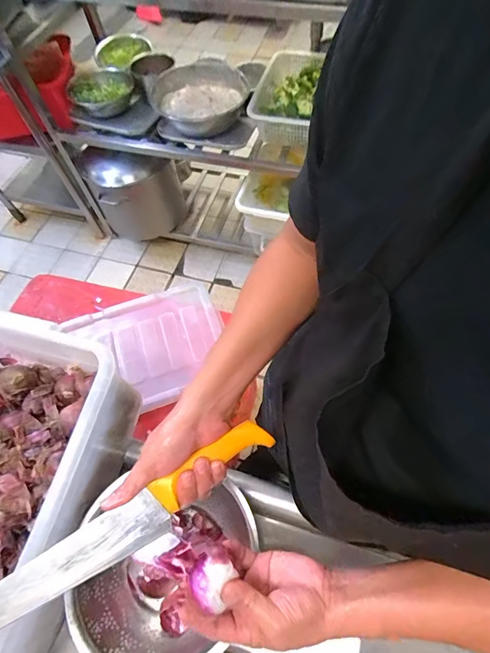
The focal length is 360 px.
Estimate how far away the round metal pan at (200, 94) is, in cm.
131.2
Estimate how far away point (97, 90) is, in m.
1.322
